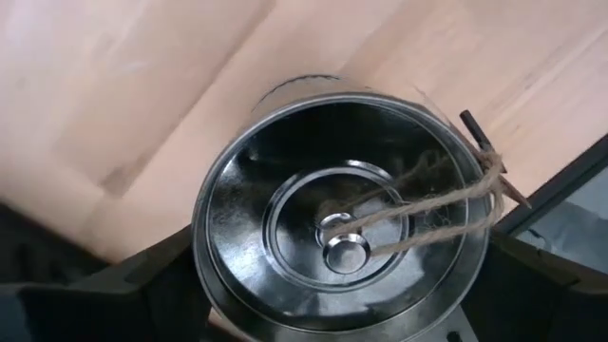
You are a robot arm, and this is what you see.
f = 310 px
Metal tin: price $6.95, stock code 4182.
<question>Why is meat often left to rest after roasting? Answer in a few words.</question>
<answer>So it keeps its juices</answer>
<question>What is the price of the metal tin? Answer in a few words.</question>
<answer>$6.95</answer>
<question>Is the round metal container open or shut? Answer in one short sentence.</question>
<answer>The round metal container is shut.</answer>
<question>the depth at the point @ <347, 255> in centimetres? Round it. Don't use digits.</question>
<answer>Eight centimetres.</answer>
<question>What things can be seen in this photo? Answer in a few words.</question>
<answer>Metal tin with a lid, twine, wooden surface, black gripper</answer>
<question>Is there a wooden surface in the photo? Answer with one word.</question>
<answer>Yes</answer>
